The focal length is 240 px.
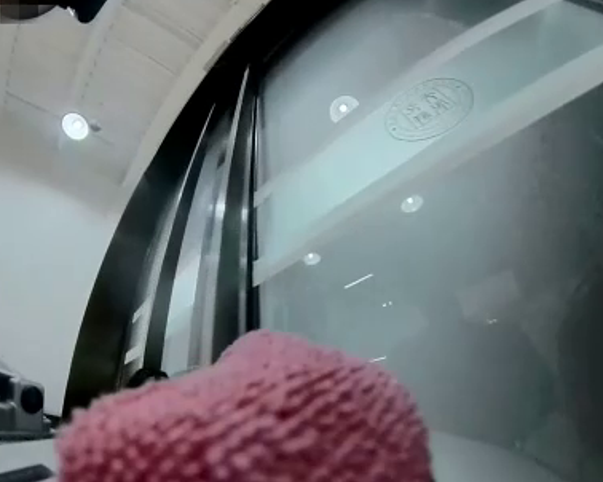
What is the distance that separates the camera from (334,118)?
1.475 ft

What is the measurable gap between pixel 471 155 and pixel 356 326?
0.220 m

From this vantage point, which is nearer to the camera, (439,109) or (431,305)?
(431,305)

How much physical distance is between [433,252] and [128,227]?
5.093 feet

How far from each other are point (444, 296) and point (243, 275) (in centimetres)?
29.8

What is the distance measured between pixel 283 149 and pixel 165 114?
4.277m

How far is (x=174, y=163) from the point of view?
154.0 cm

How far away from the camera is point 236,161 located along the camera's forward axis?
47.5cm

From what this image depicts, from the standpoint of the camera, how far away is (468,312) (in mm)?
171

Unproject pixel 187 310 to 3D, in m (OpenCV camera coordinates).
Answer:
(-0.263, 0.156, 0.498)

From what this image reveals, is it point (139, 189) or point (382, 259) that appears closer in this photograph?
point (382, 259)

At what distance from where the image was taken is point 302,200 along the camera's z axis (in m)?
0.404

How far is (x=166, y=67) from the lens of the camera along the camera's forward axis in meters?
3.398

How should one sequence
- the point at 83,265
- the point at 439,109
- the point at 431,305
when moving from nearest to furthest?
the point at 431,305 → the point at 439,109 → the point at 83,265

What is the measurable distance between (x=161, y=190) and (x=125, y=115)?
384.7 cm

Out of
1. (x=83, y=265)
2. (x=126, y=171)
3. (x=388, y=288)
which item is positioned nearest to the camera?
(x=388, y=288)

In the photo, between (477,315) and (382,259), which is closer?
(477,315)

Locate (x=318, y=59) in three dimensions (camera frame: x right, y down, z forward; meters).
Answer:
(0.059, -0.564, 0.676)

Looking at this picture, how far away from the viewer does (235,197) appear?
40.8cm

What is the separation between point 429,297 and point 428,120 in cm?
23.1

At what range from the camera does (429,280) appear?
0.680 ft

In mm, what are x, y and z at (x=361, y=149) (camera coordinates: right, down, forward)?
(90, -139, 356)

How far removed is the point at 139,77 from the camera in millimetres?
3383
